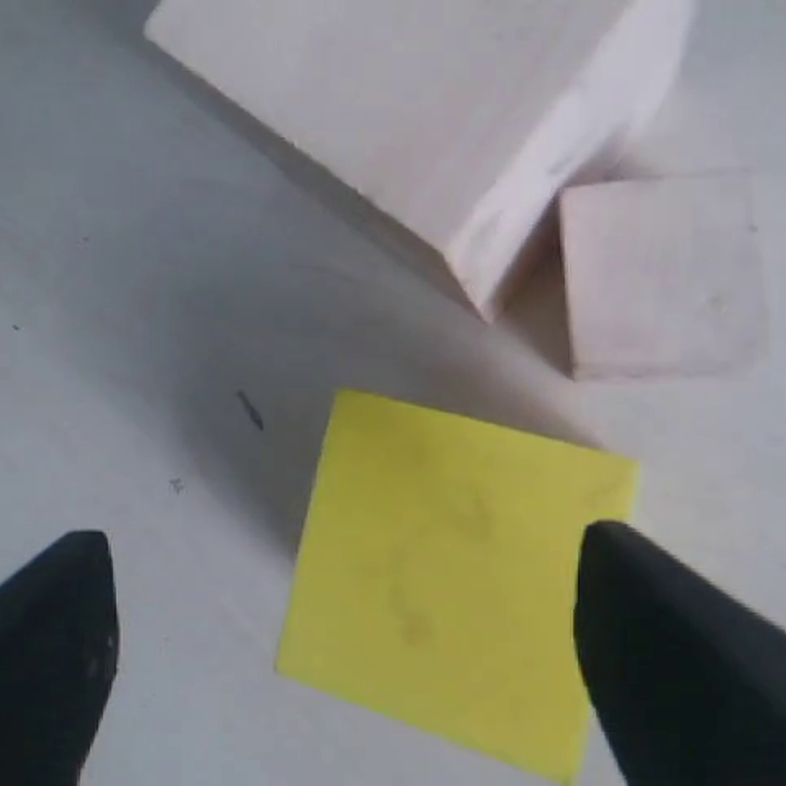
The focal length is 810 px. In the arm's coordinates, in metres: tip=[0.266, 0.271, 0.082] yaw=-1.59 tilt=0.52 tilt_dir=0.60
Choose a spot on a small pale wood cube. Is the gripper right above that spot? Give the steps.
Small pale wood cube: pixel (664, 285)
Where the gripper would land: (406, 544)
Error right in the image ≈ 0.049 m
Error up in the image ≈ 0.054 m
Image right, in the arm's axes = (cos(yaw), sin(yaw)) = (cos(-1.59), sin(-1.59)) = (-0.019, -1.000)
Image up, in the arm's axes = (-sin(yaw), cos(yaw)) = (1.000, -0.019)
Move = error right × image right + error up × image up = 0.049 × (-0.019, -1.000) + 0.054 × (1.000, -0.019) = (0.053, -0.050) m
New position = tip + move = (0.266, 0.271) + (0.053, -0.050) = (0.319, 0.221) m
Length of the move = √(0.053² + (-0.050)²) = 0.073 m
Lined up (within 0.02 m)? 0.073 ≥ 0.02, so no
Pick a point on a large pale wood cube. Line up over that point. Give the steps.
Large pale wood cube: pixel (454, 110)
Where the gripper would land: (406, 544)
Error right in the image ≈ 0.010 m
Error up in the image ≈ 0.080 m
Image right, in the arm's axes = (cos(yaw), sin(yaw)) = (cos(-1.59), sin(-1.59)) = (-0.019, -1.000)
Image up, in the arm's axes = (-sin(yaw), cos(yaw)) = (1.000, -0.019)
Move = error right × image right + error up × image up = 0.010 × (-0.019, -1.000) + 0.080 × (1.000, -0.019) = (0.080, -0.012) m
New position = tip + move = (0.266, 0.271) + (0.080, -0.012) = (0.346, 0.259) m
Length of the move = √(0.080² + (-0.012)²) = 0.081 m
Lined up already (within 0.02 m)? 0.081 ≥ 0.02, so no
